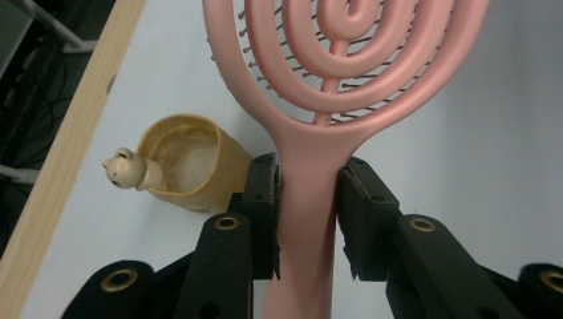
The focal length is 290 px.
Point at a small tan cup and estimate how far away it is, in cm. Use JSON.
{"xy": [189, 162], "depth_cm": 26.8}
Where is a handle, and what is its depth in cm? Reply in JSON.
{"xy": [308, 219], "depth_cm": 8.8}
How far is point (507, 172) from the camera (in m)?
0.22
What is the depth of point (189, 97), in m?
0.34
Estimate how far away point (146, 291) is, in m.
0.06
